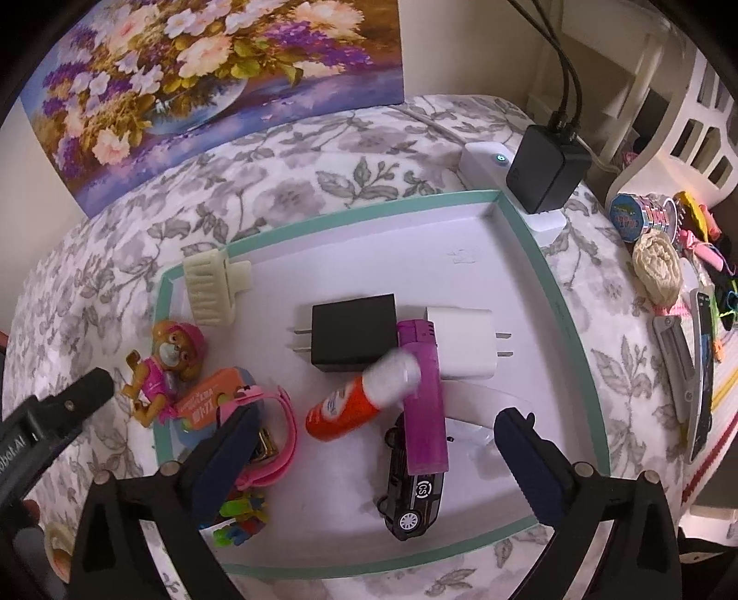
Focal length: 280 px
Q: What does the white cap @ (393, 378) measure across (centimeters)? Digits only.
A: 2.8
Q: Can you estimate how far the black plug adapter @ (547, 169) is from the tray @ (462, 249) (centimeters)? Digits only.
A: 9.3
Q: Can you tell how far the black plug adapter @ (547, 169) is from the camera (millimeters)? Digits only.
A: 147
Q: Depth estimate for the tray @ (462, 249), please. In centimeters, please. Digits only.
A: 21.0
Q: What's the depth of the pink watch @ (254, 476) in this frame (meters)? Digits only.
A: 0.141
